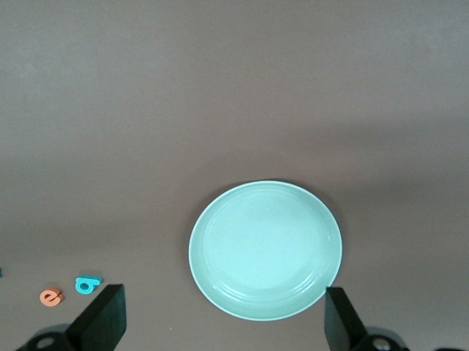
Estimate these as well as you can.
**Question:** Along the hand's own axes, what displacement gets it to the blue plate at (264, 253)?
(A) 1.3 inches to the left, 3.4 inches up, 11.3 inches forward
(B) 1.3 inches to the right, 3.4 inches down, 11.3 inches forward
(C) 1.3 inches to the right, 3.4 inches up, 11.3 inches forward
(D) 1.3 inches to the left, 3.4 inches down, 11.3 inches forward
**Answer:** B

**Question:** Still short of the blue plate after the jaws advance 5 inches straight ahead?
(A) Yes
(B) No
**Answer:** A

